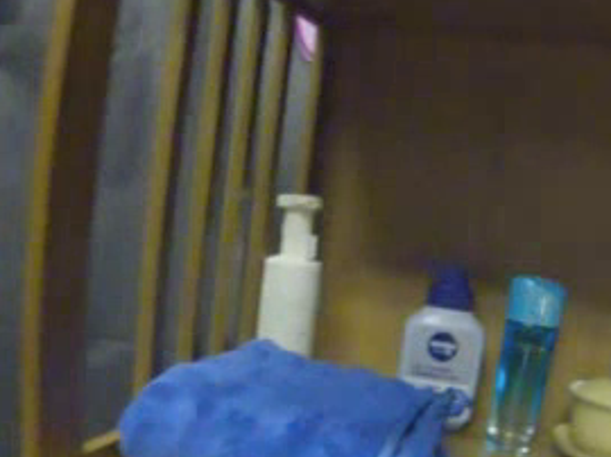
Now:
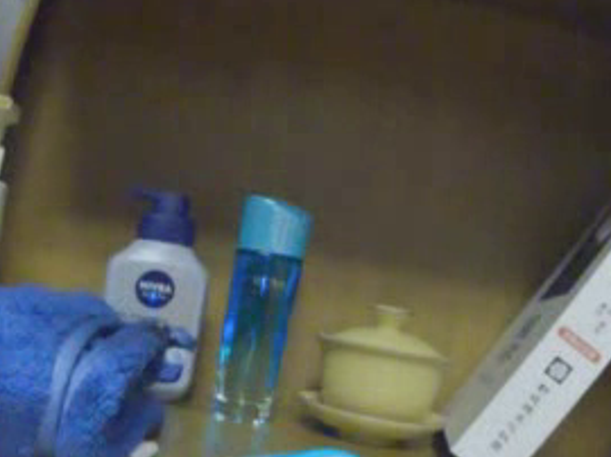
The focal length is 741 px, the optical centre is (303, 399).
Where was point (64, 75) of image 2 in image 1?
[352, 143]
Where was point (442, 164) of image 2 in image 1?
out of view
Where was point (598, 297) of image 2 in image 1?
out of view
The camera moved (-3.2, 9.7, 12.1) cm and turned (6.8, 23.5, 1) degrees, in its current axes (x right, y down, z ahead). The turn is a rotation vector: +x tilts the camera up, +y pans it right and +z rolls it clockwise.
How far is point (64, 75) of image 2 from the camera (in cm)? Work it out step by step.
In image 1: (352, 143)
Lens distortion: too large to triangulate
Depth by eye: about 49.0 cm
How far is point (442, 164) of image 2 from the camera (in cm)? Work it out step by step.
In image 1: out of view, so can't triangulate
Depth by eye: about 50.4 cm
